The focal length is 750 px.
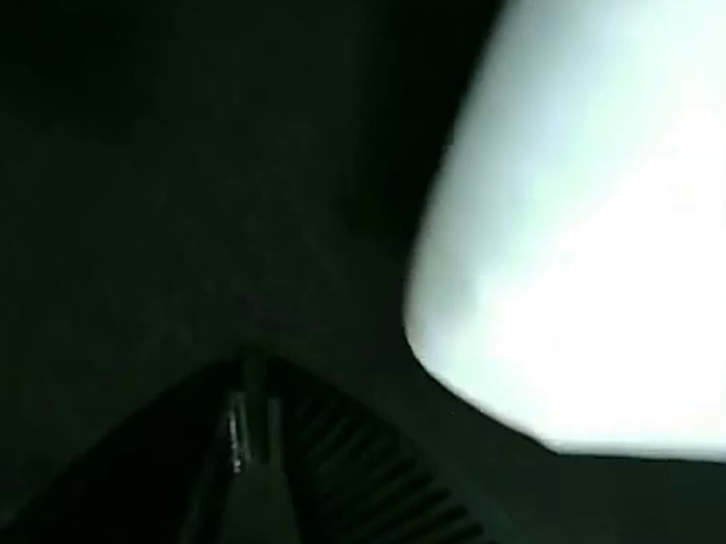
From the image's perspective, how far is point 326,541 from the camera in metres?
0.093

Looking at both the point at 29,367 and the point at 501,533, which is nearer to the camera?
the point at 501,533

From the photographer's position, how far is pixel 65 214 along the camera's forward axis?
160 millimetres

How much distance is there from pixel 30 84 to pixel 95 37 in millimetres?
17

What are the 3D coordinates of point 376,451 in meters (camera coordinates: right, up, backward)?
(0.002, -0.026, -0.109)

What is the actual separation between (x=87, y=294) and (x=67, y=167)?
0.030m

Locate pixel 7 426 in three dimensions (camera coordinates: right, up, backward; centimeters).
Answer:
(-8.9, -3.9, -18.8)

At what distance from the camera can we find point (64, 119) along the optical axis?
14.9cm

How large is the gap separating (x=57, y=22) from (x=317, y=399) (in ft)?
0.281

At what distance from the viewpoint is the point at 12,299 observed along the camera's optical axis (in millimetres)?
170

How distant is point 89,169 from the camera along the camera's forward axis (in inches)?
6.09

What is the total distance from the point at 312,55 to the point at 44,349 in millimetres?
94

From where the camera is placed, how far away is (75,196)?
15.8 centimetres

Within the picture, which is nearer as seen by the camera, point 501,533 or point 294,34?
point 501,533

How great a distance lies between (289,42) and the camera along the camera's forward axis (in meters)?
0.144

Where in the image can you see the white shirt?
(683, 214)

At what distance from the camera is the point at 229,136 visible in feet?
0.500
